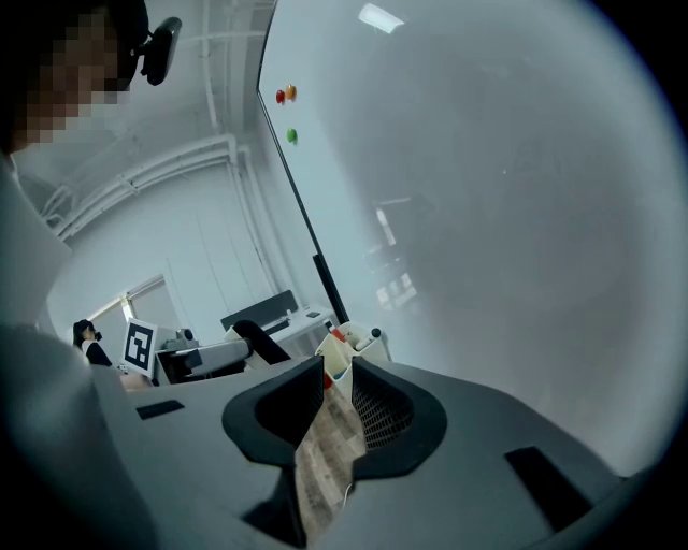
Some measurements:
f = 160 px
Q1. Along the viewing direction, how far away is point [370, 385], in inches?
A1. Its depth is about 3 inches.

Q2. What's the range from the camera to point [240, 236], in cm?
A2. 167 centimetres from the camera.

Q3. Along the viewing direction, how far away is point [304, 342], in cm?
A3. 184 centimetres, roughly.

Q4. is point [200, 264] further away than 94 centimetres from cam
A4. yep

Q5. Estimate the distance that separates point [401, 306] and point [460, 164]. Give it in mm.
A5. About 156 millimetres.

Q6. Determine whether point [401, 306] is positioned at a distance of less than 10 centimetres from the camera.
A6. nope

